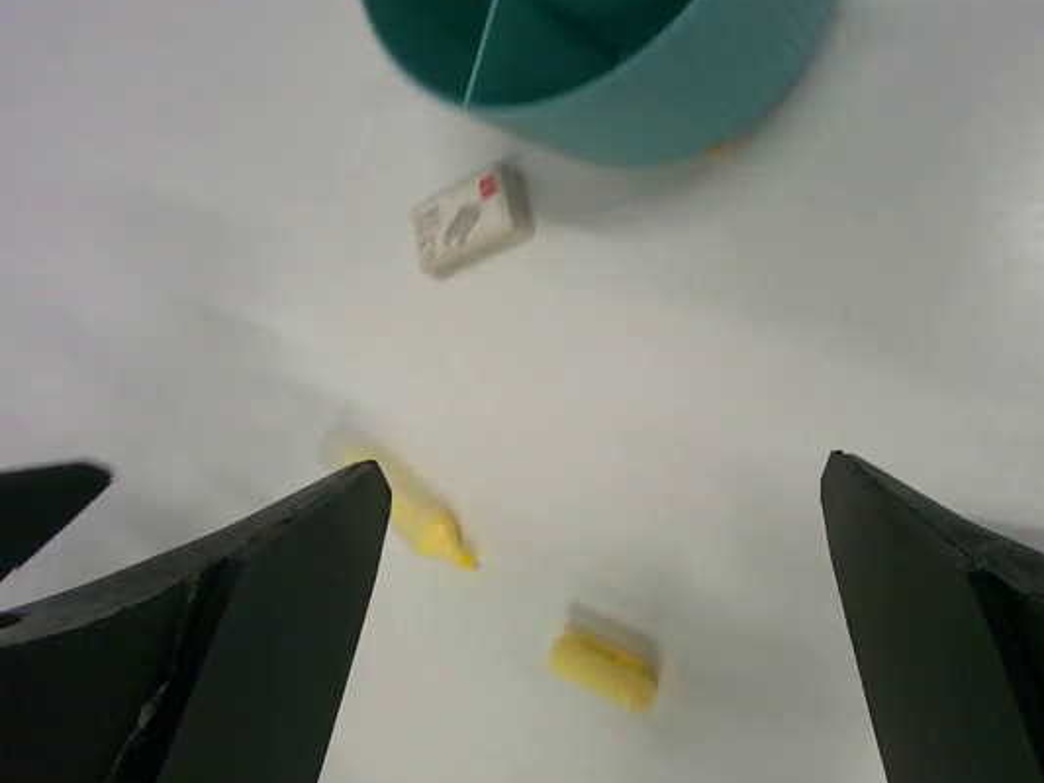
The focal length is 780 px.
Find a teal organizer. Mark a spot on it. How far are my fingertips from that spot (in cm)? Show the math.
Where the fingertips would meet: at (603, 473), depth ≈ 14.9 cm
Teal organizer: at (659, 69), depth ≈ 20.6 cm
Forward = object depth - fingertip depth = 20.6 - 14.9 = 5.7 cm
Right of the fingertips ≈ 1.3 cm
Down from the fingertips ≈ -10.0 cm
Straight-line distance = sqrt(forward^2 + right^2 + down^2) = sqrt(5.7^2 + 1.3^2 + (-10.0)^2) = 11.6 cm
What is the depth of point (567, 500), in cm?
32.2
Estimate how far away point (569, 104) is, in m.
0.21
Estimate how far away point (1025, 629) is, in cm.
7.3
